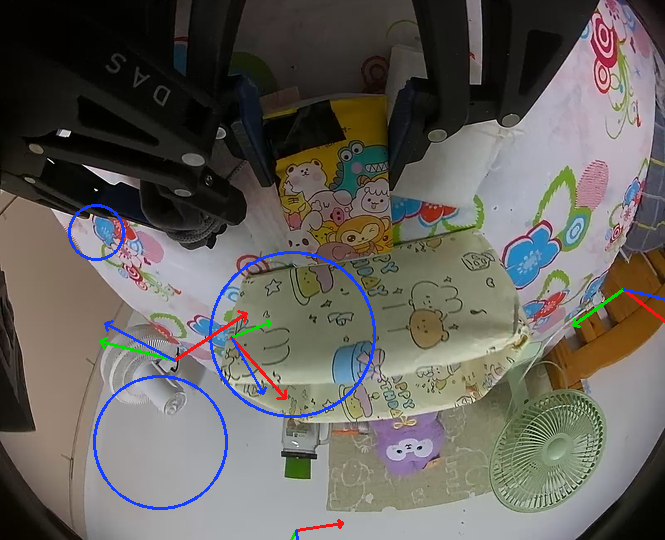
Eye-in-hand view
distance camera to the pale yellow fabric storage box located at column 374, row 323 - 13 centimeters
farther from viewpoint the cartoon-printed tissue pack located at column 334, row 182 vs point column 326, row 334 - point column 326, row 334
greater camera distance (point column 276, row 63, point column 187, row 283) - point column 187, row 283
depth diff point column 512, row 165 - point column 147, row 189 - 5 centimeters
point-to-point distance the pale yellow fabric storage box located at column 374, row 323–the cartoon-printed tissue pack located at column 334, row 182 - 8 centimeters
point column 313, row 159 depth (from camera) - 10 centimeters
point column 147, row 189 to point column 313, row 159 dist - 8 centimeters
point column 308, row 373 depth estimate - 13 centimeters
